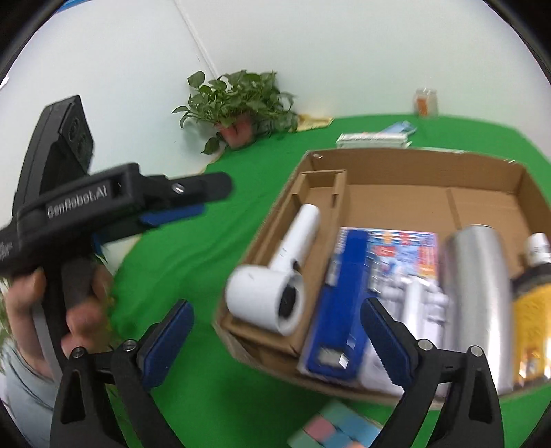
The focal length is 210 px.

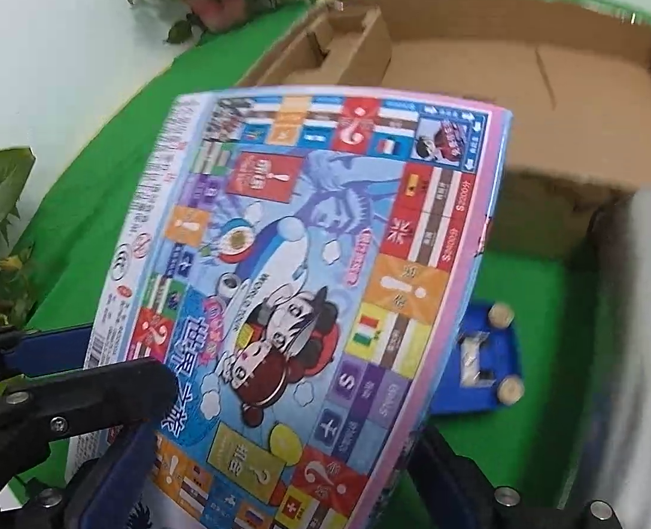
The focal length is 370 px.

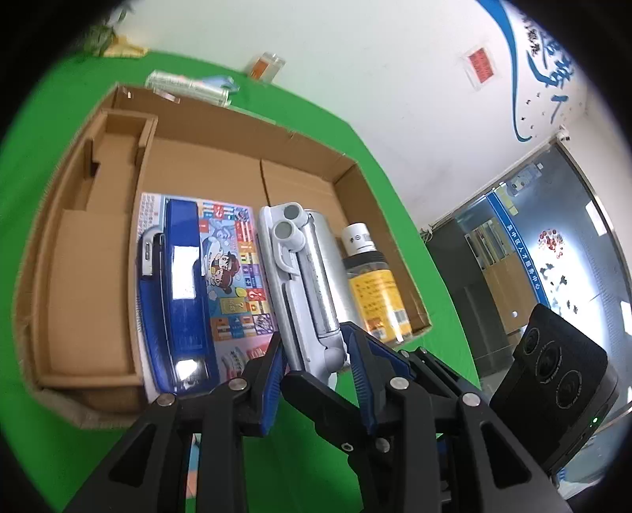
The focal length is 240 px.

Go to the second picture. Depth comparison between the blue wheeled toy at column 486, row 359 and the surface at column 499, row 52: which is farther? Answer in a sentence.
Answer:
Comparing how far the blue wheeled toy at column 486, row 359 and the surface at column 499, row 52 are from the camera, the farther is the surface at column 499, row 52.
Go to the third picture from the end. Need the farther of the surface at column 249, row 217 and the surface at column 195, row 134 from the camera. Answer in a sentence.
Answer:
Given the surface at column 249, row 217 and the surface at column 195, row 134, the farther one from the lens is the surface at column 195, row 134.
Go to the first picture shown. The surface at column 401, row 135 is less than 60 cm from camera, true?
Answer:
yes
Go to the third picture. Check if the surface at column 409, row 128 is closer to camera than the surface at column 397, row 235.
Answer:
no
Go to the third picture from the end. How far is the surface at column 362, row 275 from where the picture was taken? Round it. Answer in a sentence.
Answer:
The distance from the camera to the surface at column 362, row 275 is 16 cm.
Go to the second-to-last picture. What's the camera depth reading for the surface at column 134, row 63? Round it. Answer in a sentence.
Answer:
From the lens, the surface at column 134, row 63 is about 79 cm away.
